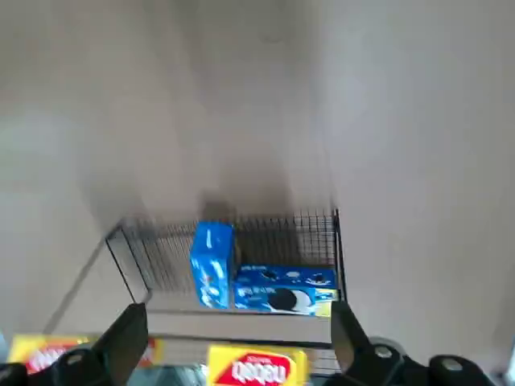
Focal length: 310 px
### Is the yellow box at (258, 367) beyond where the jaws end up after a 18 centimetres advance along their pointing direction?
Nope.

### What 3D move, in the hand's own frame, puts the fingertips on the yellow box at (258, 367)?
Right 0.8 centimetres, then down 12.3 centimetres, then forward 12.2 centimetres.

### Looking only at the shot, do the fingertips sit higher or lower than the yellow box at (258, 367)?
Higher.

